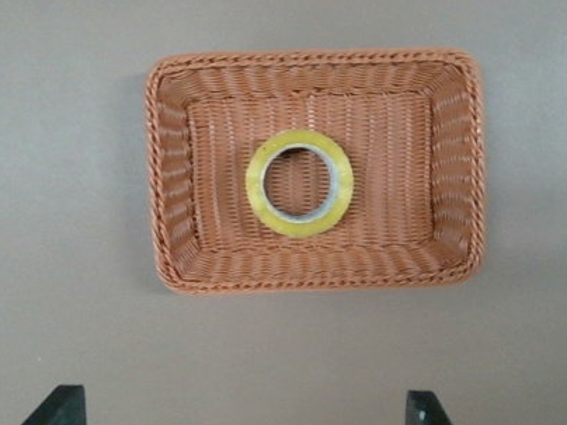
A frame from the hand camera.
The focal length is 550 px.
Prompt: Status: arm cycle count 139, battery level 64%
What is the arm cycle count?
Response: 139

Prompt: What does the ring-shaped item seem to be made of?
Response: Clear, yellowish plastic tape

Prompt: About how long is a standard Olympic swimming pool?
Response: 50 metres

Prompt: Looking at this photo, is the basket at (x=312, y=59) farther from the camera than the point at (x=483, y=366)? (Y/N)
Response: N.

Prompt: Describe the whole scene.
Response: A rectangular brown woven basket sits on a plain grey surface, seen from above. Inside it lies a single roll of yellowish tape. Two dark gripper tips show at the bottom edge of the picture.

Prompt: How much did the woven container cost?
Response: Can't tell from the photo

